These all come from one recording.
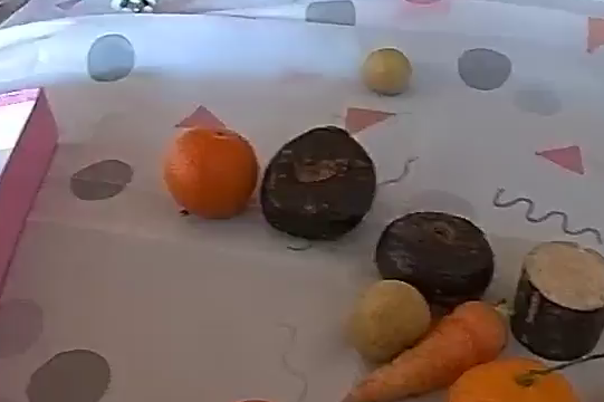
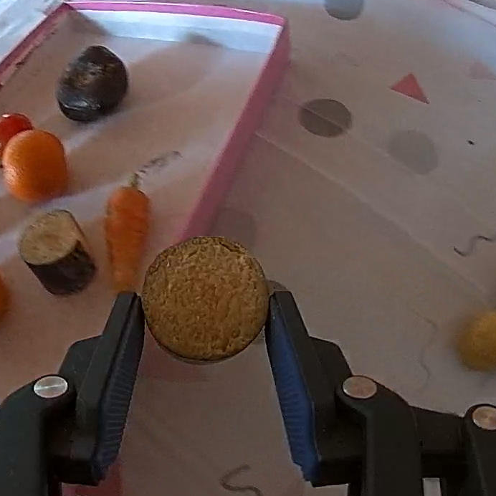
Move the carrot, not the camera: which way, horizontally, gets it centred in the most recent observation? Right.
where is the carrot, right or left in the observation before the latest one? Right.
